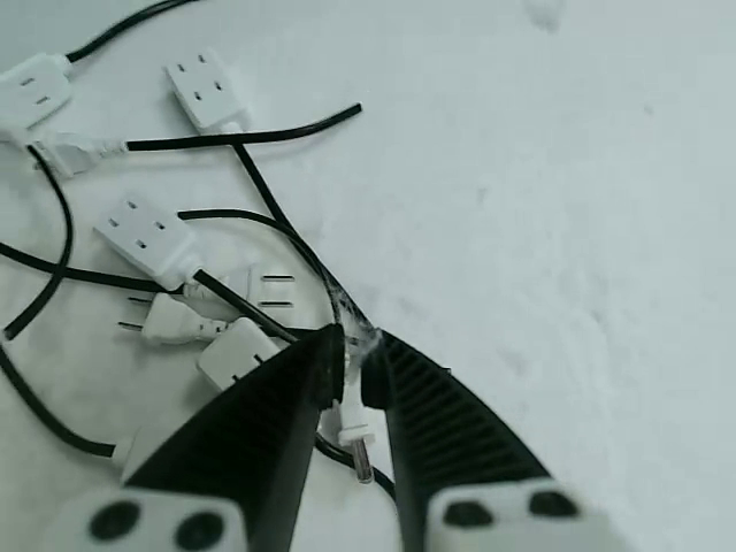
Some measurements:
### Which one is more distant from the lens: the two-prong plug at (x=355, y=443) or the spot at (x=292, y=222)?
spot at (x=292, y=222)

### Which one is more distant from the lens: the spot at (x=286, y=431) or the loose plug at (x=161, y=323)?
loose plug at (x=161, y=323)

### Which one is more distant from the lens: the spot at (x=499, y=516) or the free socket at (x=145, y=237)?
free socket at (x=145, y=237)

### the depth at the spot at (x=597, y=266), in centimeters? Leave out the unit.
25

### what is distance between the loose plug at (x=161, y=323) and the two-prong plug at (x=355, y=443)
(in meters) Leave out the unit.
0.10

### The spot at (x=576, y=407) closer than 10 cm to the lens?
no

